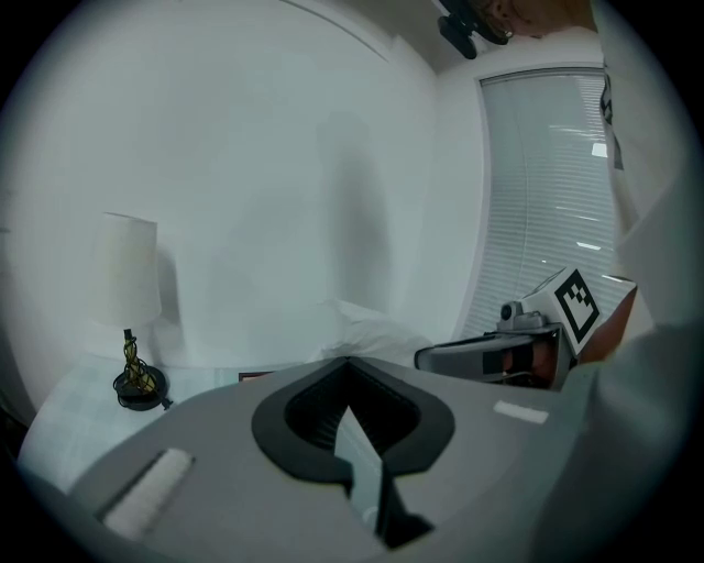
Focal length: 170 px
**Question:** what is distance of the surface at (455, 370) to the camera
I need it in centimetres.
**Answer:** 11.5 centimetres

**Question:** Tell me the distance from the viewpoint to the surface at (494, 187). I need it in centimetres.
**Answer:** 51.4 centimetres

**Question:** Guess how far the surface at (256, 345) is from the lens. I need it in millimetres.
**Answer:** 435 millimetres

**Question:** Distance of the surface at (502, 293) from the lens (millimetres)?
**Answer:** 488 millimetres

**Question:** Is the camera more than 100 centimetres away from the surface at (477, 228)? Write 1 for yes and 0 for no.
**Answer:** 0

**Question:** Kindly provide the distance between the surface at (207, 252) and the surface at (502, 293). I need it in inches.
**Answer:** 36.1 inches

